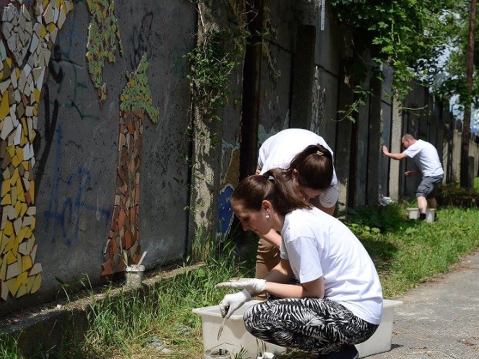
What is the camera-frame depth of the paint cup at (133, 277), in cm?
556.2
